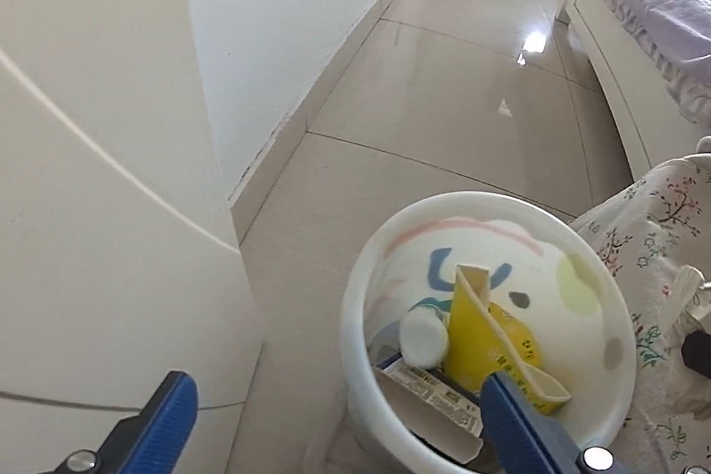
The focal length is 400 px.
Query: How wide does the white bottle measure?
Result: 3.6 cm
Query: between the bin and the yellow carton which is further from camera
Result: the yellow carton
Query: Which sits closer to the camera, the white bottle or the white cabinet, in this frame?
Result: the white cabinet
